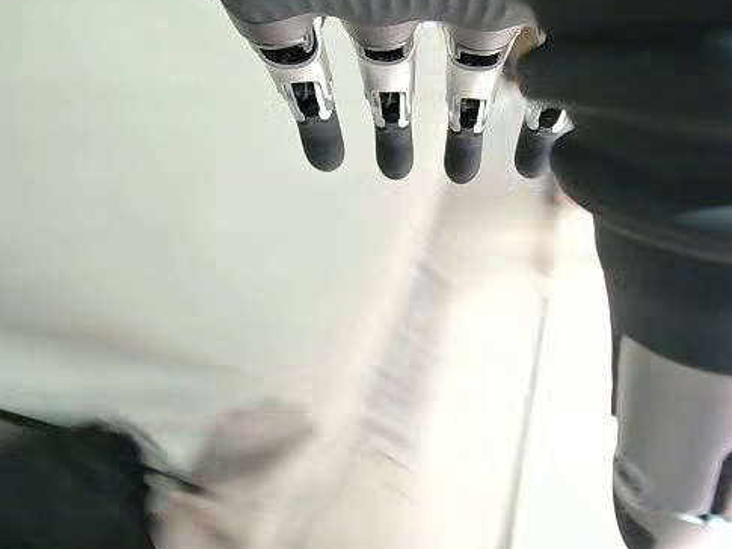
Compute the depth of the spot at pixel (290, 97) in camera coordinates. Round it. 15 cm or so.
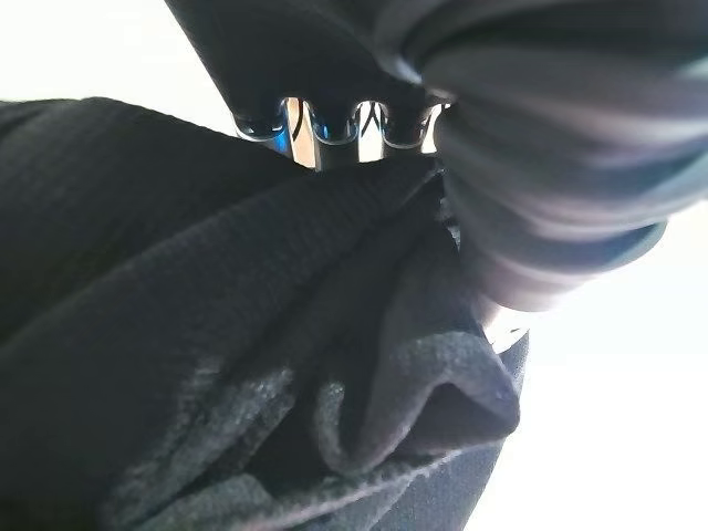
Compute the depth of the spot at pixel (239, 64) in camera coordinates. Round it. 7 cm or so.
